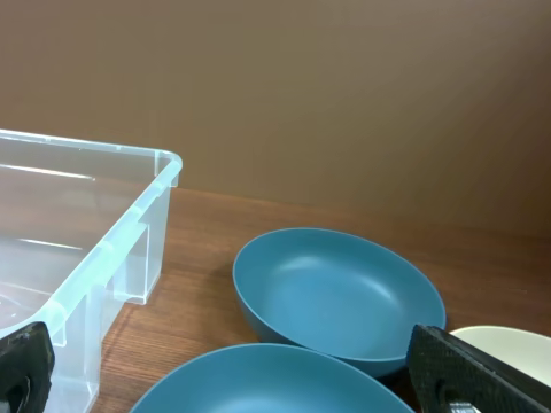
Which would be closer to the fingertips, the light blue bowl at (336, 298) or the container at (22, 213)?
the light blue bowl
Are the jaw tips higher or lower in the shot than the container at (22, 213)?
lower
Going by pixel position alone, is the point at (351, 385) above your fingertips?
no
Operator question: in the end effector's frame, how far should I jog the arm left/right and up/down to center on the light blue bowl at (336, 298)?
10.6 cm to the right; 19.4 cm down
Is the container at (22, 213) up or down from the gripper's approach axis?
down
